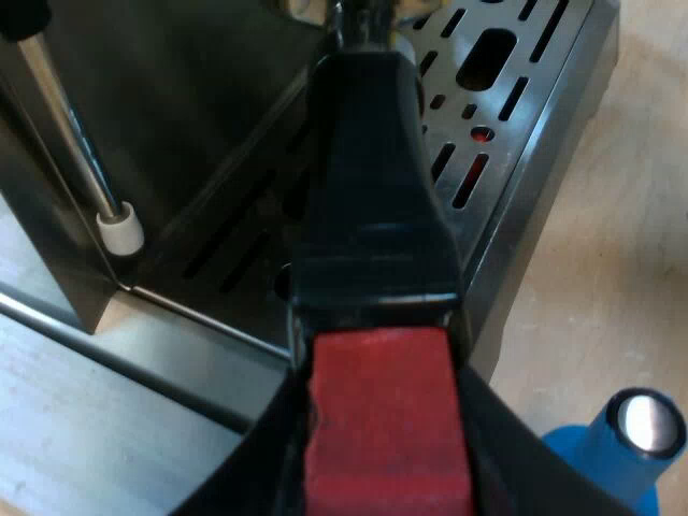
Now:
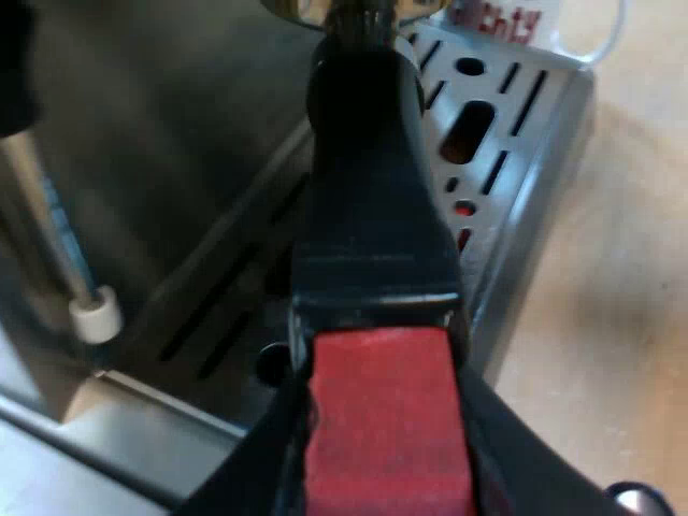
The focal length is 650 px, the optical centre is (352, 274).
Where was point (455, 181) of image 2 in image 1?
[472, 108]
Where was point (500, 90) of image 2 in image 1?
[519, 17]
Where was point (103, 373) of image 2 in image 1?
[130, 288]
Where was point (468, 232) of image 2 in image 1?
[484, 157]
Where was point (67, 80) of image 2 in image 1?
out of view
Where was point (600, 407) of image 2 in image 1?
[618, 331]
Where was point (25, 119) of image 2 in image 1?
[43, 22]
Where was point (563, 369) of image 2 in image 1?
[582, 295]
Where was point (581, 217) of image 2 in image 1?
[604, 149]
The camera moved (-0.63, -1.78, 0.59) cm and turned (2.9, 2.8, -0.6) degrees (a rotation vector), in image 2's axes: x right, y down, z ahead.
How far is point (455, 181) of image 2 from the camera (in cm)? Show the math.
In image 1: (472, 108)
Lens distortion: small
Without the rotation = (472, 108) rotated by (-2.9, -2.8, 0.6) degrees = (440, 145)
Shift in y = 145 - 181 = -36 px
Pixels from centre = 145 - 274 = -129 px
Depth = (focal length * move down - pixels from centre * move ahead) / shift = (650 * (-1.78) - (-129) * 0.59) / (-36) = (-1157 - (-76.11)) / (-36) = -1080.89 / (-36) = 30.0 cm
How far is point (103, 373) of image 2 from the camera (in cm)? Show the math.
In image 1: (130, 288)
Lens distortion: small
Without the rotation = (130, 288) rotated by (-2.9, -2.8, 0.6) degrees = (93, 319)
Shift in y = 319 - 373 = -54 px
Pixels from centre = 319 - 274 = 45 px
Depth = (focal length * move down - pixels from centre * move ahead) / shift = (650 * (-1.78) - 45 * 0.59) / (-54) = (-1157 - 26.55) / (-54) = -1183.55 / (-54) = 21.9 cm
